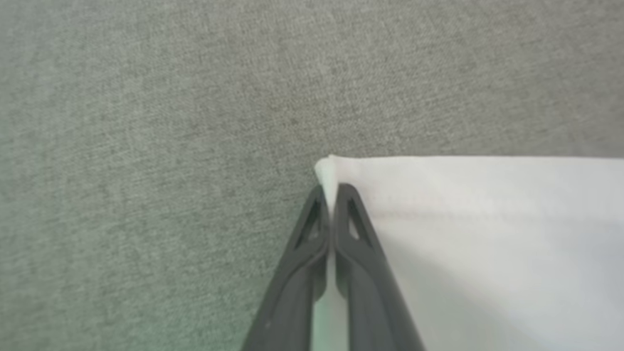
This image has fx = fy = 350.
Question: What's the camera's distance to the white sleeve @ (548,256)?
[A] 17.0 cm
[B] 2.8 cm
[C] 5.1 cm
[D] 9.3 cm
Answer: [D]

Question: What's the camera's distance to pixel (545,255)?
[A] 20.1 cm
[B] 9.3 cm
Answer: [B]

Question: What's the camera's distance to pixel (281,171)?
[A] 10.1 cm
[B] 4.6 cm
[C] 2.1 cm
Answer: [A]

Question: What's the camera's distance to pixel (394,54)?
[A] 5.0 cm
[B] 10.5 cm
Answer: [B]

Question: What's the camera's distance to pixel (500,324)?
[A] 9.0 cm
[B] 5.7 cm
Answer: [A]

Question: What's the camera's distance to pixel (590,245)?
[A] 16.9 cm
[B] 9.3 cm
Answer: [B]

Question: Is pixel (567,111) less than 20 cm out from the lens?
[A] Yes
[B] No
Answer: [A]

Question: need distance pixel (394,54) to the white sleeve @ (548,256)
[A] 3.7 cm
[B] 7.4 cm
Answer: [B]

